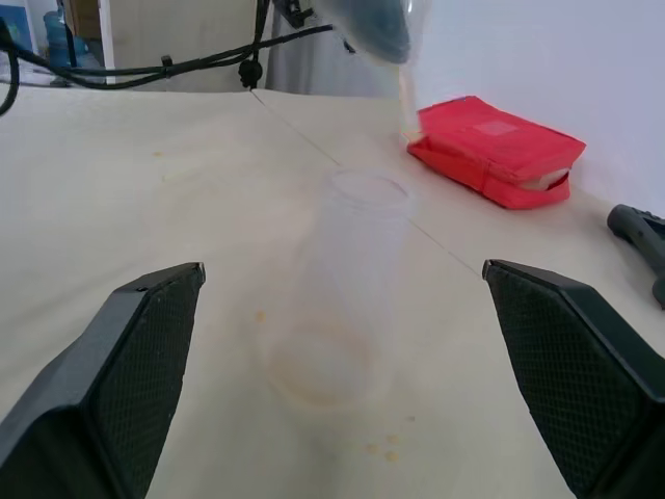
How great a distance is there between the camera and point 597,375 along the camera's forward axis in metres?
0.06

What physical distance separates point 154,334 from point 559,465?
0.07 meters

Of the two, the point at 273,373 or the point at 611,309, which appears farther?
the point at 273,373

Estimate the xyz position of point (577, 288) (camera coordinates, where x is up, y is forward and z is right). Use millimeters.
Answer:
(-8, 74, 46)

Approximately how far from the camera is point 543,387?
75 mm

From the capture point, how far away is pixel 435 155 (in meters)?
0.62

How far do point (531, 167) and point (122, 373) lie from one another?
606 mm

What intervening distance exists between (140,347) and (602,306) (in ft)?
0.26

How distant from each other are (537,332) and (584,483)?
0.03 m

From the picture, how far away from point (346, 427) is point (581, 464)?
0.607ft

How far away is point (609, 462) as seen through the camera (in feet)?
0.20

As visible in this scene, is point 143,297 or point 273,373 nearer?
point 143,297

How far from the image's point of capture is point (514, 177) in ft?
1.81

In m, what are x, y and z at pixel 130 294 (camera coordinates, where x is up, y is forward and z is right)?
(-0.009, 0.074, -0.036)

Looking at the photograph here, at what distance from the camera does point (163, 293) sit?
7.8 centimetres

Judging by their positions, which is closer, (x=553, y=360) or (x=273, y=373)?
(x=553, y=360)

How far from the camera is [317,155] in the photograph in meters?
0.60

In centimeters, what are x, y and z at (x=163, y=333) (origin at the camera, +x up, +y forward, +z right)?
(-1.6, 7.6, -3.0)

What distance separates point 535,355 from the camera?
78mm

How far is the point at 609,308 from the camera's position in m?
0.07
